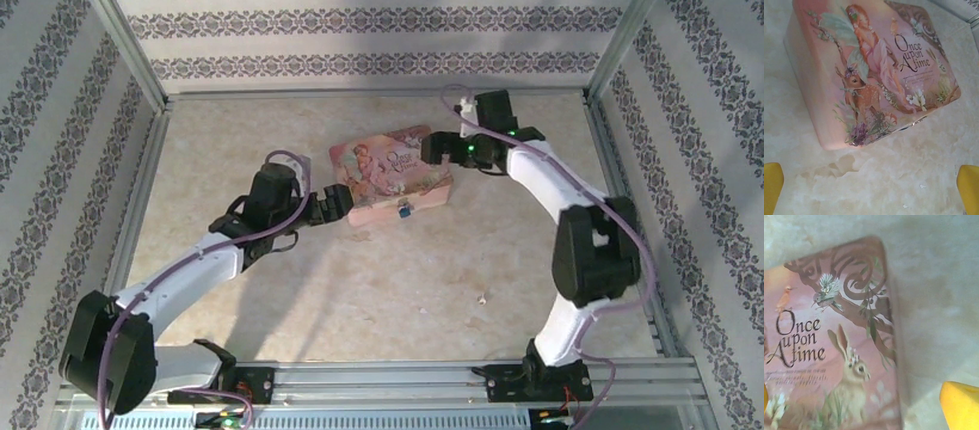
Looking at the image, is the lid near (812, 345) situated on the gripper's left or right?
left

